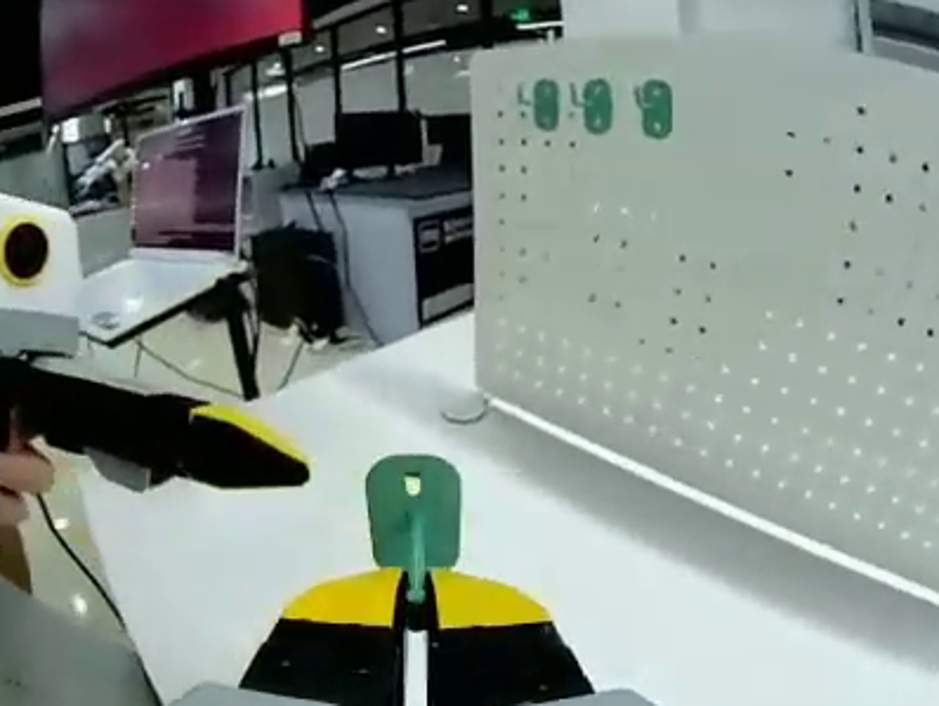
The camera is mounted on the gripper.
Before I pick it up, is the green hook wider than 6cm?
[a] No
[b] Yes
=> [a] No
